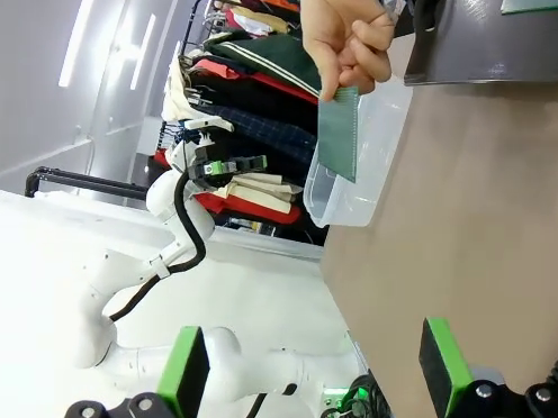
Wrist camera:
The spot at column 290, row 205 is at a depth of 209.8 centimeters.
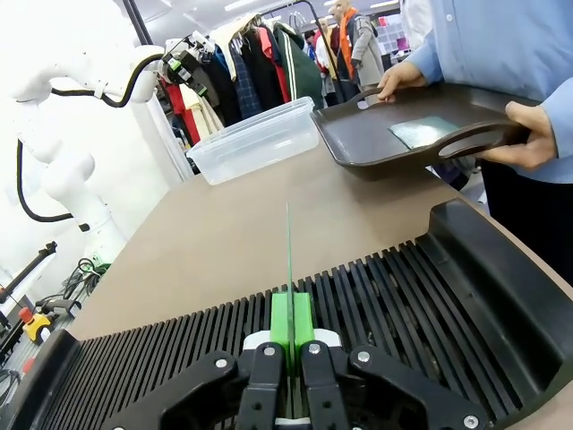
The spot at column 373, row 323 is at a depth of 21.0 centimeters.
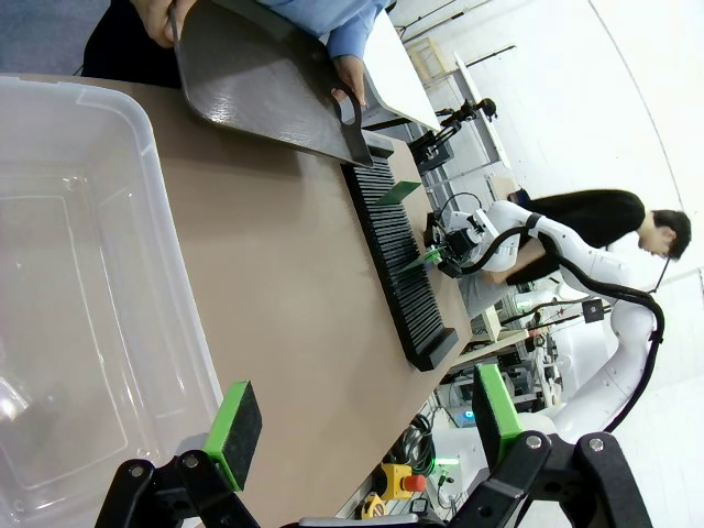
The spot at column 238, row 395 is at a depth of 12.5 centimeters.
